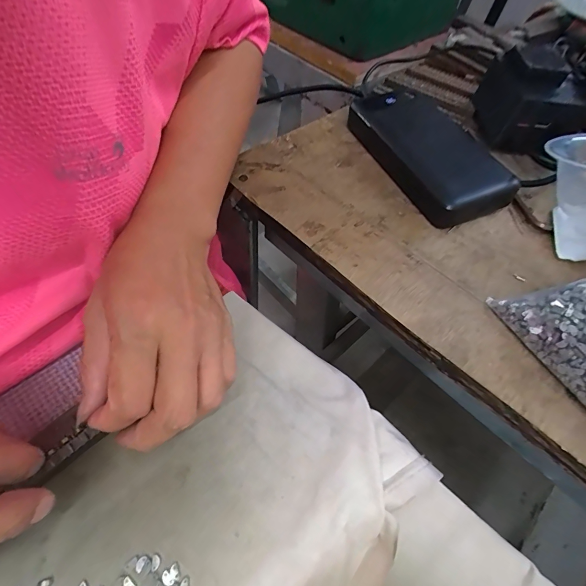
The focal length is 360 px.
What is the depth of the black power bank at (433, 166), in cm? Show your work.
Edges: (369, 95), (488, 215)
Physical size ≈ 14.9 cm
Apparent size = √((488 - 369)² + (215 - 95)²) = 169 px
Depth = focal length · physical size / apparent size = 360 · 14.9 / 169 = 31.7 cm
